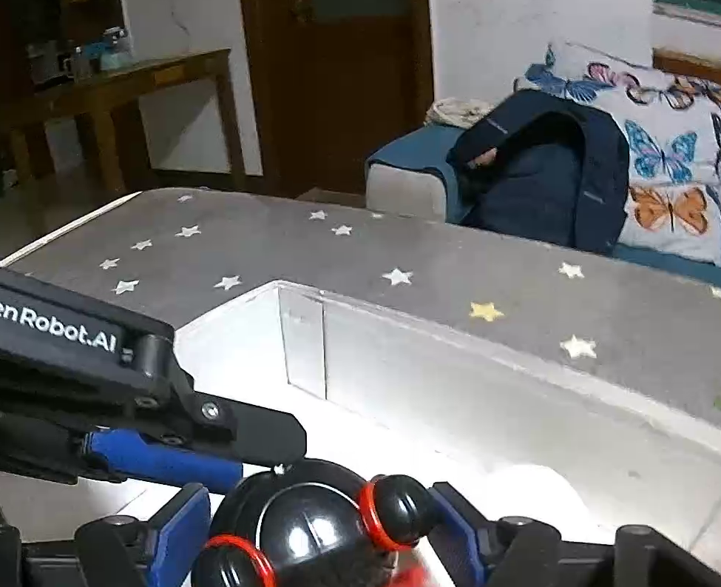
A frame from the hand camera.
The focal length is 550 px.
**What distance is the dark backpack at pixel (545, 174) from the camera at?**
Around 1.15 metres.

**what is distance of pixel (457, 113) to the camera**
Around 1.44 metres.

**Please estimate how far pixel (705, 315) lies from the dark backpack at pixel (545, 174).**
Around 0.84 metres.

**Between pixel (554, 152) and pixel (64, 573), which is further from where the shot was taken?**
Pixel (554, 152).

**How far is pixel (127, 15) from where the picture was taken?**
Around 2.46 metres.

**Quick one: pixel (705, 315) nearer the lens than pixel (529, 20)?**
Yes.

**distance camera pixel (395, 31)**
Around 2.13 metres.

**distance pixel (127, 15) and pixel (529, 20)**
Around 2.03 metres.

